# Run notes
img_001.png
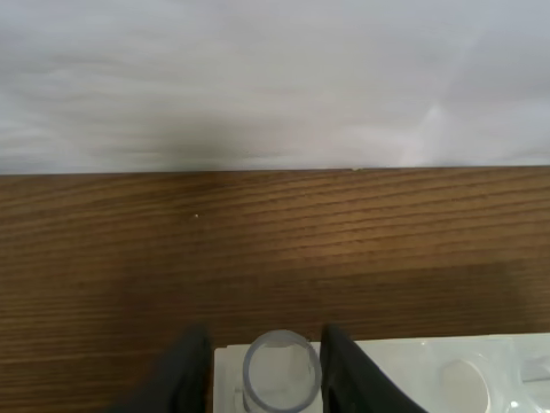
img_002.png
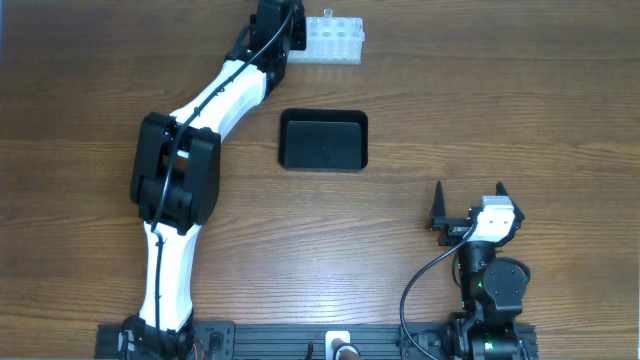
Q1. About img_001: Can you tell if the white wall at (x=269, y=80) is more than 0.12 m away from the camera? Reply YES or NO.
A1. YES.

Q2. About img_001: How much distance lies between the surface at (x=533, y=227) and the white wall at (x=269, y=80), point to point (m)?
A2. Approximately 0.207 m.

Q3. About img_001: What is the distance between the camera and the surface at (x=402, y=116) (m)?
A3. Approximately 0.241 m.

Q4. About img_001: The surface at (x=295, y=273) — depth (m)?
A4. Approximately 0.230 m.

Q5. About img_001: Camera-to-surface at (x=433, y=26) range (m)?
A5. Approximately 0.192 m.

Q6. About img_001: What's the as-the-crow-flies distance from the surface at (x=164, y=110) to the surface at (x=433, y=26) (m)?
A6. Approximately 0.156 m.

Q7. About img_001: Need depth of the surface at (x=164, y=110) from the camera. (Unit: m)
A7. Approximately 0.224 m.

